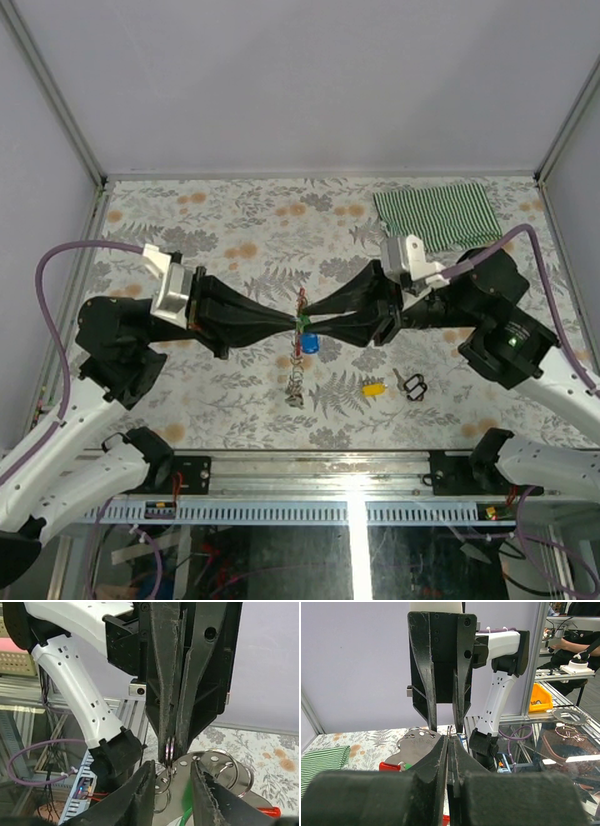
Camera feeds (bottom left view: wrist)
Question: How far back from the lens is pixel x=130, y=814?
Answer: 82 mm

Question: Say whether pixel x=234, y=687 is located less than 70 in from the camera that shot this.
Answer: yep

